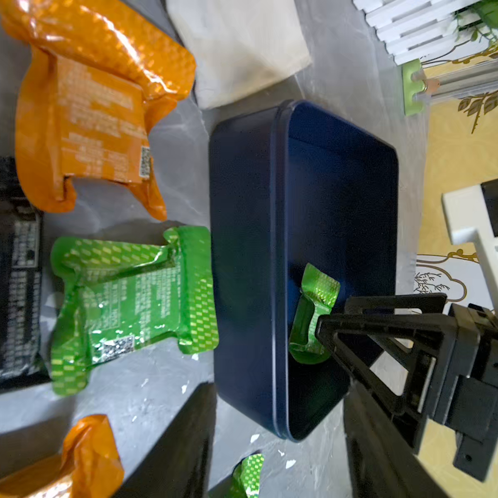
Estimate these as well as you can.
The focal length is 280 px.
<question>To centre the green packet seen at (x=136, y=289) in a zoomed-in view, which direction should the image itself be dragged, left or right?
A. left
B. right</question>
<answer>B</answer>
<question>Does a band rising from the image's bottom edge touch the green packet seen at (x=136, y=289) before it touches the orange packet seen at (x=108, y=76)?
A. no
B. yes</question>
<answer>B</answer>
